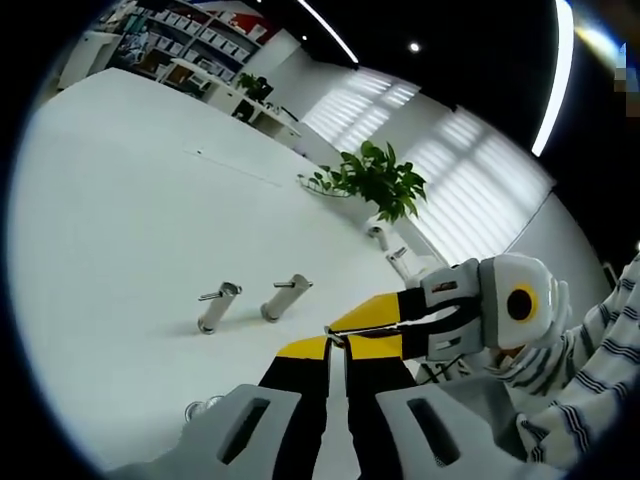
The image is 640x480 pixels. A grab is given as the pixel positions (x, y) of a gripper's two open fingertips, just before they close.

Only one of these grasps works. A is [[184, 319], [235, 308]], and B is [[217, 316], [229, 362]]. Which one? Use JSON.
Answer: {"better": "A", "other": "finger_hits_object"}

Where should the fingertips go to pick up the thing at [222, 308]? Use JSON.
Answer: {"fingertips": [[212, 288], [222, 330]]}

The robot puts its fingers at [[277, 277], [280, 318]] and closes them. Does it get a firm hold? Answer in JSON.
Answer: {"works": true}

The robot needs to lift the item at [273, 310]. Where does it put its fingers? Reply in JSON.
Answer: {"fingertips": [[271, 277], [295, 320]]}

